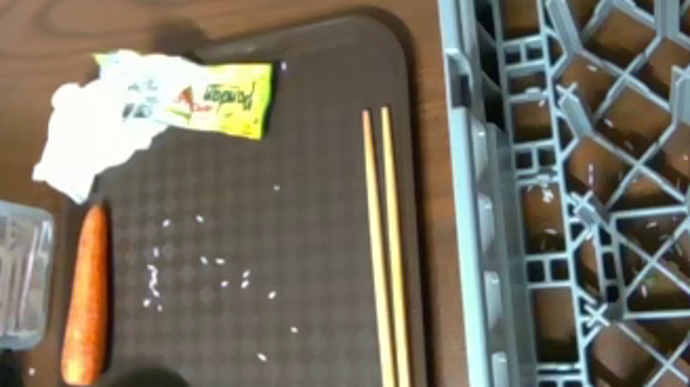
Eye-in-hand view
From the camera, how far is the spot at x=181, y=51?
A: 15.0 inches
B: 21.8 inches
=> B
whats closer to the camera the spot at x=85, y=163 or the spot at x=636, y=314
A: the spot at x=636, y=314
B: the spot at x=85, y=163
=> A
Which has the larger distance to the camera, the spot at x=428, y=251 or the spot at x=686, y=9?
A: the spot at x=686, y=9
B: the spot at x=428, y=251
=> B
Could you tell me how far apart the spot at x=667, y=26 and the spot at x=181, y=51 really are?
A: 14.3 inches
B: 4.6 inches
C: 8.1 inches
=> A
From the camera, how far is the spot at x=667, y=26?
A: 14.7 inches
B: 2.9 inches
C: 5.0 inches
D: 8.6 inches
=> A
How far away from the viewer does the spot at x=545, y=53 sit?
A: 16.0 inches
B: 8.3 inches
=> A
